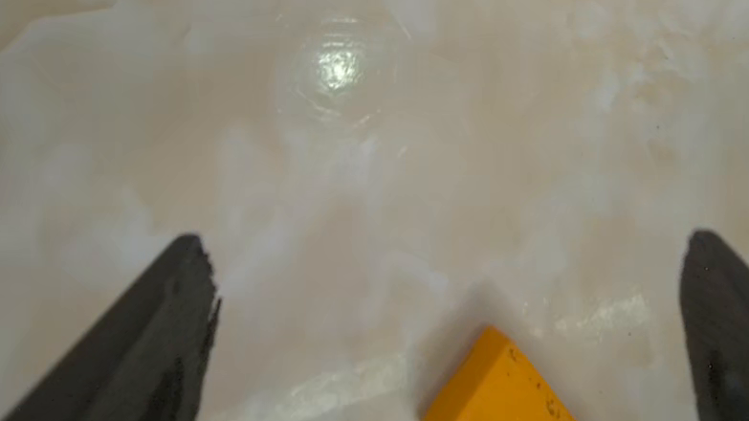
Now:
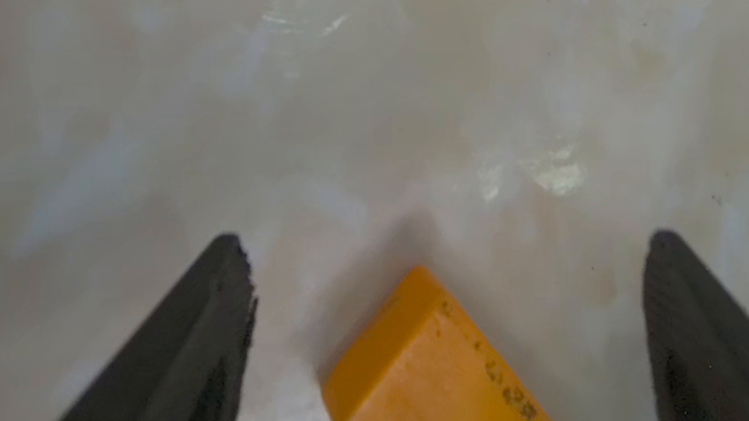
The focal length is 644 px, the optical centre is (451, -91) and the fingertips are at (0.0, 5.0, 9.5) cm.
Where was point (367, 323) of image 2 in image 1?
[454, 369]
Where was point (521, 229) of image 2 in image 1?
[569, 298]
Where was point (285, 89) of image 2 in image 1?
[386, 187]
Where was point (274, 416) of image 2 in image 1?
out of view
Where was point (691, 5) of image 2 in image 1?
[696, 110]
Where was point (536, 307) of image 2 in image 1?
[586, 365]
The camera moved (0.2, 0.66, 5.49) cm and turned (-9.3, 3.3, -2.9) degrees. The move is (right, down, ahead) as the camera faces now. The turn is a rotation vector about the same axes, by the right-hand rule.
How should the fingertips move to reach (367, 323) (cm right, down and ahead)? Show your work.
Match in image 1: (454, 369)
Lens distortion: small, but non-square pixels can throw off triangulation
Estimated depth: about 12.8 cm
Right of the camera: about -1.7 cm
Down from the camera: about 7.7 cm
Offset = (right, down, depth) - fingertips = (-1.7, 7.7, 12.8) - (0.0, 5.0, 9.5) = (-1.7, 2.7, 3.3) cm
Would the fingertips close on that exact spot? no
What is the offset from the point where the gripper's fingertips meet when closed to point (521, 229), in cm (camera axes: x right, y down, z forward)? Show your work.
Match in image 1: (569, 298)
Lens distortion: small, but non-square pixels can throw off triangulation
Estimated depth: about 14.6 cm
Right of the camera: about 1.6 cm
Down from the camera: about 6.8 cm
Offset = (right, down, depth) - fingertips = (1.6, 6.8, 14.6) - (0.0, 5.0, 9.5) = (1.6, 1.8, 5.1) cm
Would the fingertips close on that exact spot? no
